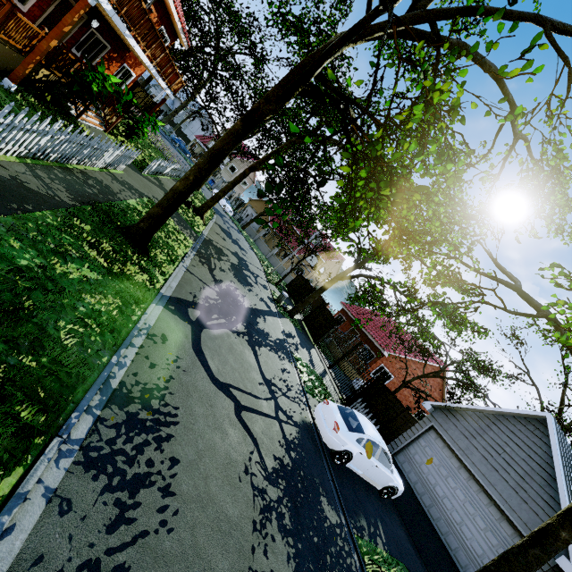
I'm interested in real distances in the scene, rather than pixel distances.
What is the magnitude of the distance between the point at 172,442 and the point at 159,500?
0.88 meters

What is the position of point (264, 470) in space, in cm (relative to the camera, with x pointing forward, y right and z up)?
(600, -44, -387)

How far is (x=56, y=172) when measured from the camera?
734 cm

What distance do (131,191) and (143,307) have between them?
7.05m

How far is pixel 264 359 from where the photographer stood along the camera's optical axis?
35.1ft

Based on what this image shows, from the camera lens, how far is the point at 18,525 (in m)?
2.55

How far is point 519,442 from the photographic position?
11.1 meters

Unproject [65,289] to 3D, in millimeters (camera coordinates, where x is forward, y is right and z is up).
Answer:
(4875, -3755, -53)

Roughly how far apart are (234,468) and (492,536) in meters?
10.7

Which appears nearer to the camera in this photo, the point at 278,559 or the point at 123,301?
the point at 278,559

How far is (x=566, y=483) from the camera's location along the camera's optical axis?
9625 mm

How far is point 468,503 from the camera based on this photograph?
35.7 feet

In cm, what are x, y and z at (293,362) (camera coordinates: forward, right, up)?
(1398, 37, -374)

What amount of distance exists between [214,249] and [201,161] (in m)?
9.19

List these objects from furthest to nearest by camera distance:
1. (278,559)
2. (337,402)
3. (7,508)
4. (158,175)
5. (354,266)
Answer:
(354,266) → (158,175) → (337,402) → (278,559) → (7,508)

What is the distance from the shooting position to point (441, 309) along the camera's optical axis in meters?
6.50

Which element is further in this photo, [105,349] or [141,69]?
[141,69]

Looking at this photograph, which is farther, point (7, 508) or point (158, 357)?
point (158, 357)

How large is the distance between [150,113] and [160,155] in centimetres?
698

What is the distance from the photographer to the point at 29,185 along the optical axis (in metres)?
6.00

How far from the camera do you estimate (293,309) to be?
2162cm

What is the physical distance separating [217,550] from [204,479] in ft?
3.03

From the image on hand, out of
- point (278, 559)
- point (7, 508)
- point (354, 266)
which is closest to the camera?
point (7, 508)
